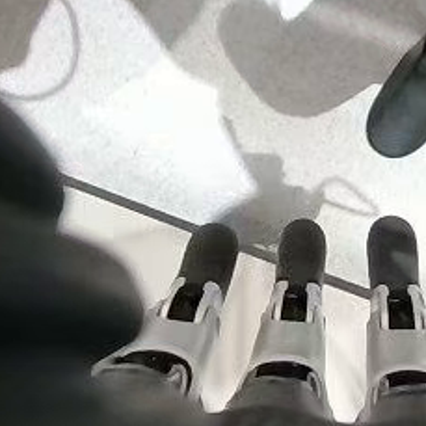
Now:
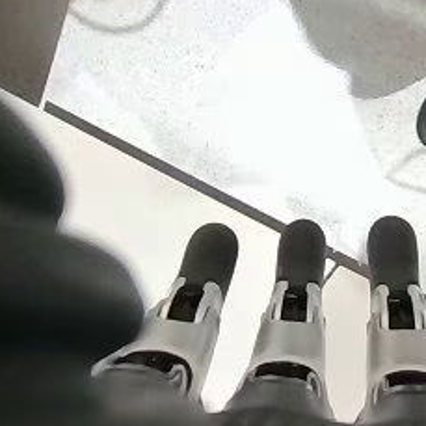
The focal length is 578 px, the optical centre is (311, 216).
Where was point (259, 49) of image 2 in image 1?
[201, 71]
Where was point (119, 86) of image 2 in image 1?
[59, 121]
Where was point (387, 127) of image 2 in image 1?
[338, 137]
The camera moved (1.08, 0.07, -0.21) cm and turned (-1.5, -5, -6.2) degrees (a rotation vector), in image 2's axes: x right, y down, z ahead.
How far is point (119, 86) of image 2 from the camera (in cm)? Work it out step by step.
Same point in image 1: (59, 121)
Lens distortion: too large to triangulate
Estimated depth: about 62.0 cm
